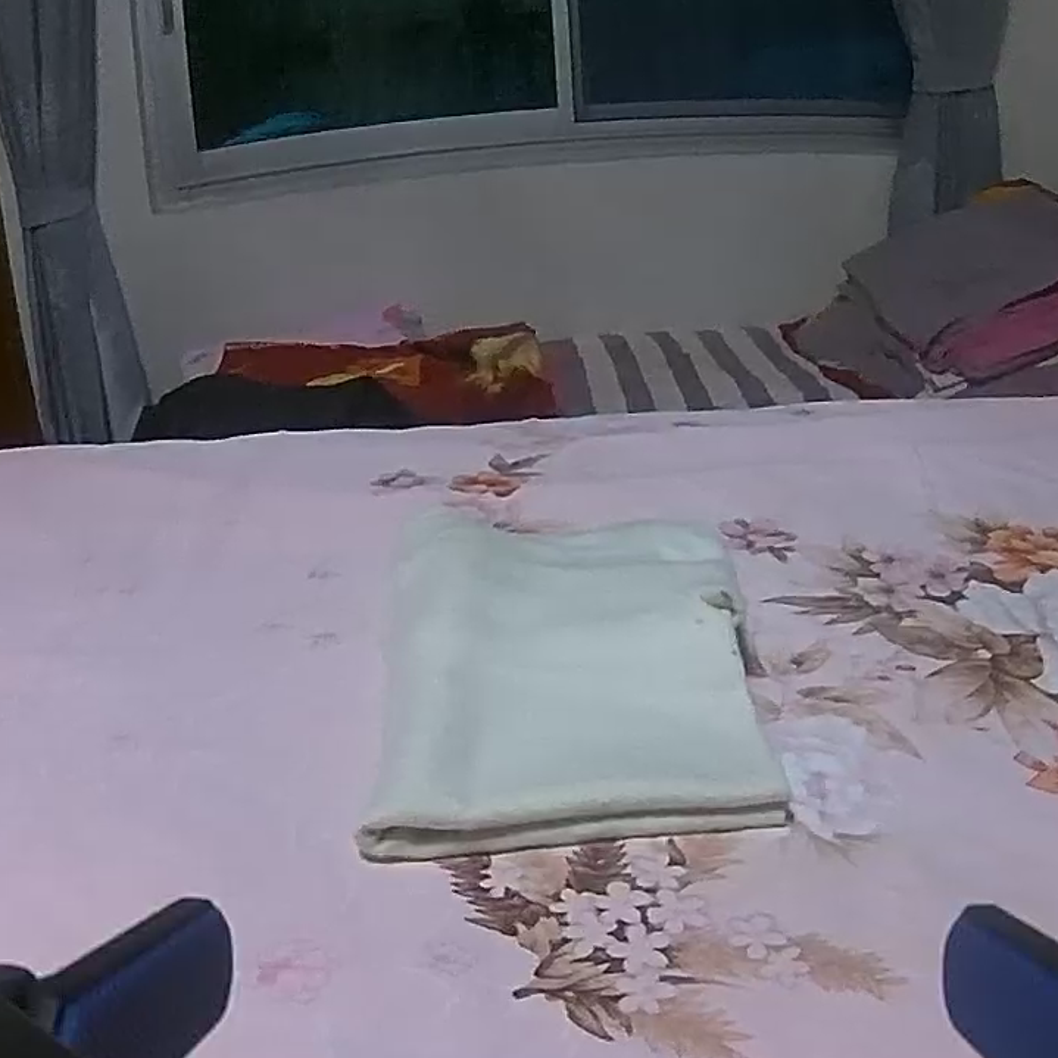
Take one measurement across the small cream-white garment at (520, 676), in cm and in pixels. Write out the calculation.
Physical size: about 16.8 cm
Endpoints: (385, 689), (741, 656)
Size in the image = sqrt((741 - 385)^2 + (689 - 656)^2) = 358 px
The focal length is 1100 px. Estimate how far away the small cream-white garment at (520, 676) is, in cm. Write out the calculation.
Depth = focal length * physical size / size in the image = 1100 * 16.8 / 358 = 51.6 cm
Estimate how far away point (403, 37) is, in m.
2.020
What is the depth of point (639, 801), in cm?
45.1
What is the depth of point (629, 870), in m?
0.435
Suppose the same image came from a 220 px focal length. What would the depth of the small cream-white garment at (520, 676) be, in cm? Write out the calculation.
Depth = focal length * physical size / size in the image = 220 * 16.8 / 358 = 10.3 cm
